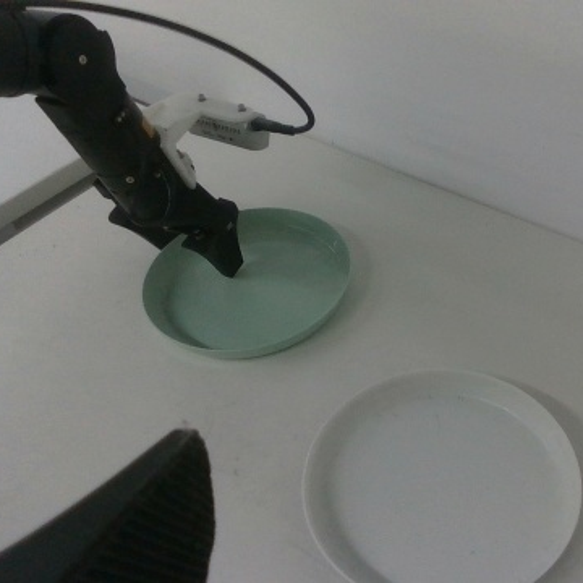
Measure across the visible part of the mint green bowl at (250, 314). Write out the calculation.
Actual size ≈ 17.9 cm
Edge pixels: (155, 324), (345, 246)
Apparent size = √((345 - 155)² + (324 - 246)²) = 205 px
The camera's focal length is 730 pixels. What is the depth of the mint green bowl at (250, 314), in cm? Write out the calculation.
Distance = focal length · actual size / apparent size = 730 · 17.9 / 205 = 63.7 cm
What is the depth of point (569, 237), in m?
0.687
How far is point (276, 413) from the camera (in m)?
0.564
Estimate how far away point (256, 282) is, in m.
0.660
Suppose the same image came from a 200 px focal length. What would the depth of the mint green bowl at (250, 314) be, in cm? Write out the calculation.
Distance = focal length · actual size / apparent size = 200 · 17.9 / 205 = 17.5 cm
